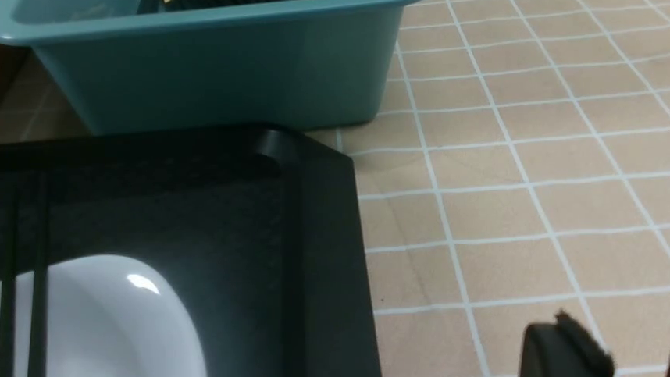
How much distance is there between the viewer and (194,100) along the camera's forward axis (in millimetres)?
389

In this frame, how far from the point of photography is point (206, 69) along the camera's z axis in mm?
370

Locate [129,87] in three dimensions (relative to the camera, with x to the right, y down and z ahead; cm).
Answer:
(-10.8, -5.3, 37.7)

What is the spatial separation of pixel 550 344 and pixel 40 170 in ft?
1.180

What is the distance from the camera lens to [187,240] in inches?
13.68

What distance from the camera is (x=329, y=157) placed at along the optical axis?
344 millimetres

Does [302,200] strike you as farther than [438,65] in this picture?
No

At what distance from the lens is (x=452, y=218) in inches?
13.74

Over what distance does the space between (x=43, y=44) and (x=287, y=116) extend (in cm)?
13.2

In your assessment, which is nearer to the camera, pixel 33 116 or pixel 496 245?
pixel 496 245

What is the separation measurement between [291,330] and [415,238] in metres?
0.080

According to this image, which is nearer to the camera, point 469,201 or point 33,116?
point 469,201

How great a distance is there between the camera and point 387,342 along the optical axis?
29.4 cm

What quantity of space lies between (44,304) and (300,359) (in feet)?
0.367

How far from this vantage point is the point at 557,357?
0.318 feet

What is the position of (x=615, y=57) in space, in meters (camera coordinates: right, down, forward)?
(0.182, -0.085, 0.456)

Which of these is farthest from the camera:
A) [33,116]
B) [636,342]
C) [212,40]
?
[33,116]

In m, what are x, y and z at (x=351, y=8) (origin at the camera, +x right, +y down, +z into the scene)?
(0.008, -0.085, 0.334)

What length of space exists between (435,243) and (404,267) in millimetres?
21

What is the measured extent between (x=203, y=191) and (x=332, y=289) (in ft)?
0.423

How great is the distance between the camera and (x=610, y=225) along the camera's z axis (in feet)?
1.102

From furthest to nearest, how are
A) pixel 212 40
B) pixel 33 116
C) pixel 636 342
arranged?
pixel 33 116
pixel 212 40
pixel 636 342

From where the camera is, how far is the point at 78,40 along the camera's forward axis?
13.43 inches
